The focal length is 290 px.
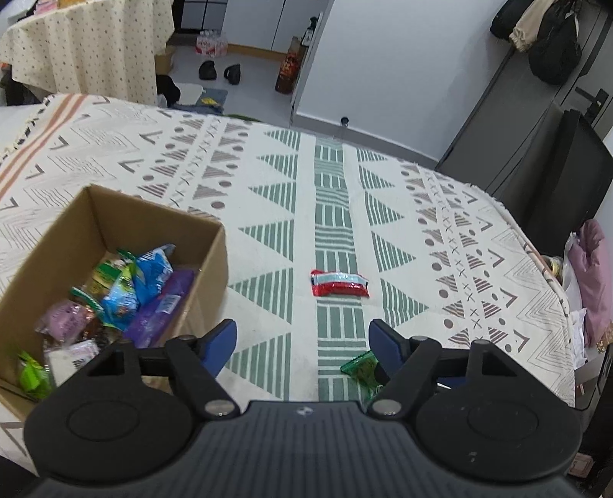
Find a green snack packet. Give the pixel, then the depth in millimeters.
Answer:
(359, 367), 266 millimeters

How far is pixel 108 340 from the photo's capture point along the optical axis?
0.19 m

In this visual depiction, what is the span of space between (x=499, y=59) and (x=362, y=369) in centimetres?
165.6

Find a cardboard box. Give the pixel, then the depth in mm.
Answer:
(214, 264), 209 mm

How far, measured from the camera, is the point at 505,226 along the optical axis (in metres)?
0.50

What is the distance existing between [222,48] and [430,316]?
247.9cm

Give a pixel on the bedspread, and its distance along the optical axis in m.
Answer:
(440, 237), 0.450 m

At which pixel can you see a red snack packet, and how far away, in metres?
[339,283], 0.328 metres

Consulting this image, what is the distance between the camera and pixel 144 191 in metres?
0.35

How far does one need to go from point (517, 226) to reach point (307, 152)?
0.52 metres

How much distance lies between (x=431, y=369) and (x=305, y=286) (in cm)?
25.6

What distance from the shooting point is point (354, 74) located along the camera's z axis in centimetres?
119.2

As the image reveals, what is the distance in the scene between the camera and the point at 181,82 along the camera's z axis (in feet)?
4.87

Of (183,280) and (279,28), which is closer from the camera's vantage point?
(183,280)

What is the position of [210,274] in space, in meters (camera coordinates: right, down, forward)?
(-0.069, 0.014, 0.205)

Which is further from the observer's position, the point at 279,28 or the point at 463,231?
the point at 279,28

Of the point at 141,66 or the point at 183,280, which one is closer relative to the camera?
the point at 183,280

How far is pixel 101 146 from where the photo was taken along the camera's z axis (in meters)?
0.39

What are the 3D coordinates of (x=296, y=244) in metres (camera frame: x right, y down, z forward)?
(-0.009, -0.014, 0.364)

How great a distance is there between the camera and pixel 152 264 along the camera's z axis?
220 millimetres

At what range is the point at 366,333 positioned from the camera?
0.31 metres
